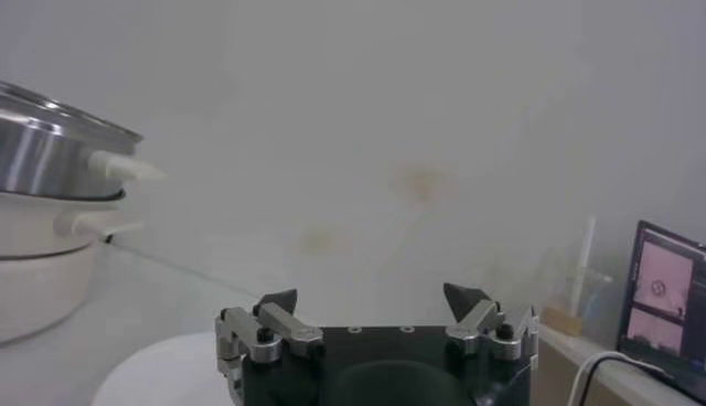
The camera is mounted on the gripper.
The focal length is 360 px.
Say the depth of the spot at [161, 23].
It's 68.6 cm away.
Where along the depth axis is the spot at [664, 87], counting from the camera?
The camera is 72.9 cm from the spot at [664, 87].
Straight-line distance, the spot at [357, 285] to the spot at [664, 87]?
Looks like 73.8 cm.
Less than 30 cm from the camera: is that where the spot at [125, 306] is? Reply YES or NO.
NO
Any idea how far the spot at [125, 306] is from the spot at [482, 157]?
roughly 65.3 cm
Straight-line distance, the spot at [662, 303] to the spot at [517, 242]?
Roughly 28.3 cm.
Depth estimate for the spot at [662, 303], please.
Its depth is about 68.8 cm.
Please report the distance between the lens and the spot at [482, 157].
It's about 72.0 cm away.
